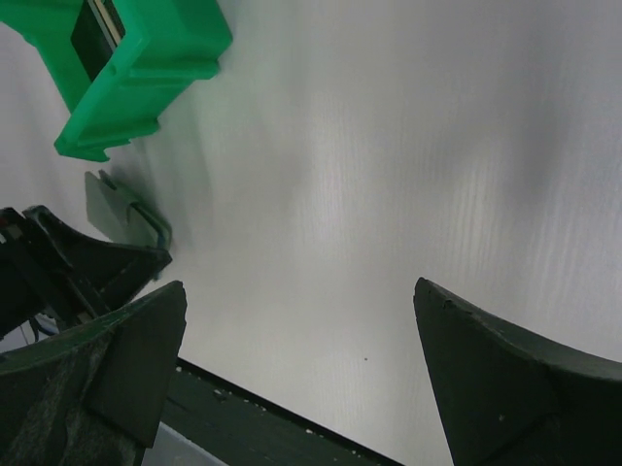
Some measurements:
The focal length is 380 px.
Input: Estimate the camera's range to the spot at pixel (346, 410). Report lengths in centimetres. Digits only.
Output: 31.4
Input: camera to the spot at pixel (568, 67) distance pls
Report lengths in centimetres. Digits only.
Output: 16.3
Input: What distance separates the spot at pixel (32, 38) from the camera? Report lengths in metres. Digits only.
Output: 0.303
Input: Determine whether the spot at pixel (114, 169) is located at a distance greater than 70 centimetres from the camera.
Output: Nope
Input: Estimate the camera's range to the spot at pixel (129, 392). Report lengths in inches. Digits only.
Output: 3.9
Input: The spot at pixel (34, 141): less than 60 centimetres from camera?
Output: Yep
